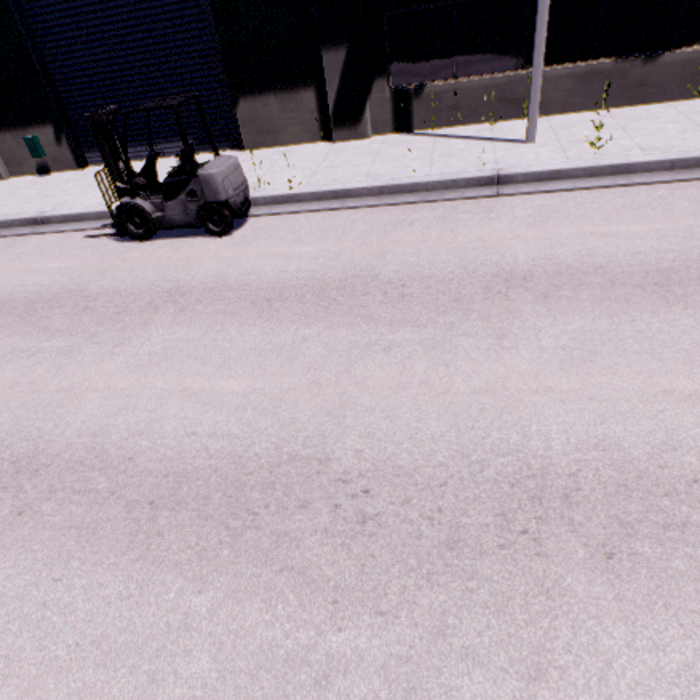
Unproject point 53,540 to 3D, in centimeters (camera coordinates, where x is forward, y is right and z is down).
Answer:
(421, -260, 168)

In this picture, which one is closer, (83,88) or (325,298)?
(325,298)

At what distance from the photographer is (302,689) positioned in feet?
9.75

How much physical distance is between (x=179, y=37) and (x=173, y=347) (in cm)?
1022

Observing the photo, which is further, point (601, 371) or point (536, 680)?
point (601, 371)

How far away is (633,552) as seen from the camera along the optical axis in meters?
3.53

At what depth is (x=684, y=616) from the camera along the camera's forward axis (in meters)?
3.12

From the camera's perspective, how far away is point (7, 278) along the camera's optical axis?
380 inches

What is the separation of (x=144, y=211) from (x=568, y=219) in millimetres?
7467

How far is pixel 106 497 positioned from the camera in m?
4.57

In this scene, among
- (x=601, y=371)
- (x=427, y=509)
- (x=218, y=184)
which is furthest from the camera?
(x=218, y=184)

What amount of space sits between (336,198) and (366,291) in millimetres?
3935

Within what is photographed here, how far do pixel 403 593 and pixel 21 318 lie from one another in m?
7.63

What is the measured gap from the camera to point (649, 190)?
9.01m

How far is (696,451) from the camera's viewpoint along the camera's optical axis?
4242 mm

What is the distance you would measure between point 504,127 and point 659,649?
1196 centimetres

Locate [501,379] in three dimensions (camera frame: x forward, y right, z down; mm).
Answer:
(5337, 1547, 335)

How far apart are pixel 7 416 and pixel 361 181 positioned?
24.8 feet

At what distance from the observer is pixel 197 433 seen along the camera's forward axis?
5195mm

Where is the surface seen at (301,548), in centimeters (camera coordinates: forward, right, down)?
(386, -39, 158)

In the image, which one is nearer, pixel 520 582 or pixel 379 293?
pixel 520 582

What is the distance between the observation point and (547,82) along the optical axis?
12.5 metres

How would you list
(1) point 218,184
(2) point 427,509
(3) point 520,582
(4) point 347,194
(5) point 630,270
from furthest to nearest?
1. (4) point 347,194
2. (1) point 218,184
3. (5) point 630,270
4. (2) point 427,509
5. (3) point 520,582
